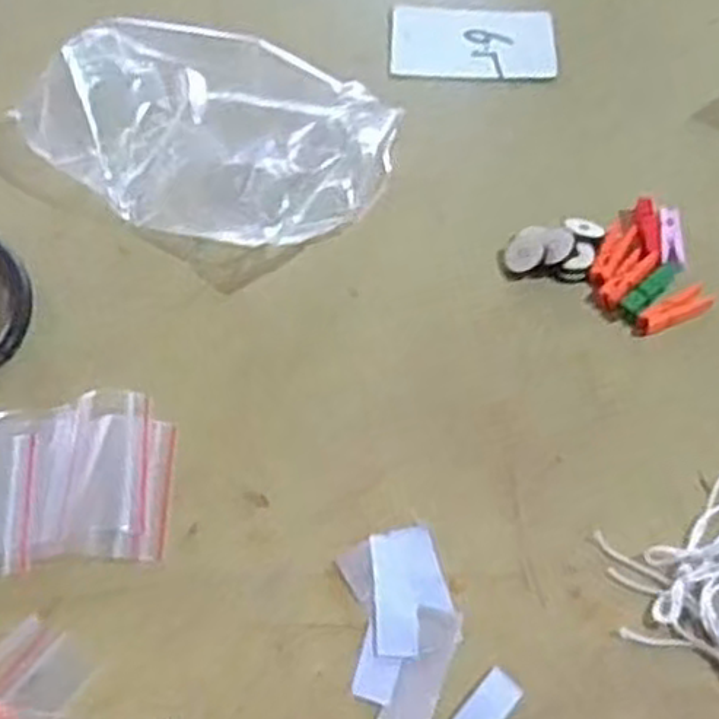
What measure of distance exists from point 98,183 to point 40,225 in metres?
0.03

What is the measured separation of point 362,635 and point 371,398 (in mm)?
102

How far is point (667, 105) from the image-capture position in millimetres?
538

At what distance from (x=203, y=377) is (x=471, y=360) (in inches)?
4.56

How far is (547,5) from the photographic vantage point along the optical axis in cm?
58.4

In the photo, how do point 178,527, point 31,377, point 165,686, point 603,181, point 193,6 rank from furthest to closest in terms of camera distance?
1. point 193,6
2. point 603,181
3. point 31,377
4. point 178,527
5. point 165,686

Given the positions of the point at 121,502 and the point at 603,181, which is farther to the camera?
the point at 603,181

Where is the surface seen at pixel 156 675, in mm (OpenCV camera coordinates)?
(-71, 111, 356)

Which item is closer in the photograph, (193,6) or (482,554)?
(482,554)

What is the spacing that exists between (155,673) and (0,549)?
0.08 m

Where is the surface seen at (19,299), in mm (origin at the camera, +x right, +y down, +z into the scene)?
(-153, -27, 453)

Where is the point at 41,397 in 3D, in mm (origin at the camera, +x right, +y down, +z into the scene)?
(-134, 16, 425)

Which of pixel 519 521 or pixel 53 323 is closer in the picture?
pixel 519 521

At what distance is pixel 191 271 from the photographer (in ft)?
1.53

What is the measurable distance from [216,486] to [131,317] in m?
0.10

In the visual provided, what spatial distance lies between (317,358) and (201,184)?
101 millimetres

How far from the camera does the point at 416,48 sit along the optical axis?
1.843 ft

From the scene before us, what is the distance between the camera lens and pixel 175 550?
38.5cm

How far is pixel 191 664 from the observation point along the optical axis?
1.177ft

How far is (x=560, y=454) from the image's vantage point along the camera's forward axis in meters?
0.41

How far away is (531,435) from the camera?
0.42 m

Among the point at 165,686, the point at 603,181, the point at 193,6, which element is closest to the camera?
the point at 165,686

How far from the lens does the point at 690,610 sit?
0.37 m
